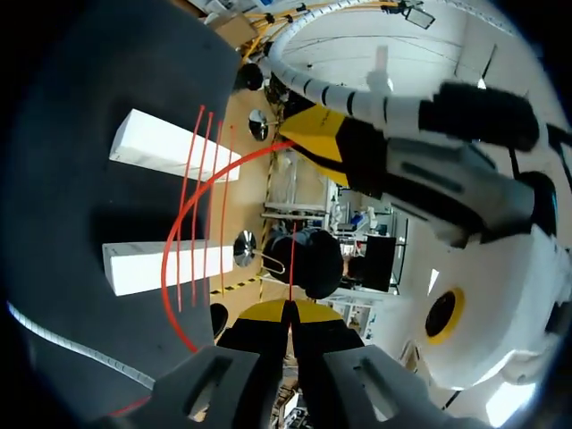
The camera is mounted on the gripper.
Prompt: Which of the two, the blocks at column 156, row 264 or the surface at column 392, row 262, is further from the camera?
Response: the surface at column 392, row 262

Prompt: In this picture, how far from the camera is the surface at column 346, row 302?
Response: about 4.0 m

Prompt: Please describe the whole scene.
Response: A gripper with yellow and black fingers is seen in front of a dark work surface holding two long white blocks and several red cords. A white robot arm with a ribbed hose is on the right, and a cluttered lab or workshop fills the background. The view appears turned on its side.

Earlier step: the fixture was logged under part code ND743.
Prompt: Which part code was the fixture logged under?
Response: ND743

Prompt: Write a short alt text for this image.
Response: A wrist camera's view of a robot workspace with white blocks and red cords on a dark surface.

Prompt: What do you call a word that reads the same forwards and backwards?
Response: A palindrome

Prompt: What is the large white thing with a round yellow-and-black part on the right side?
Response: Part of a robot arm

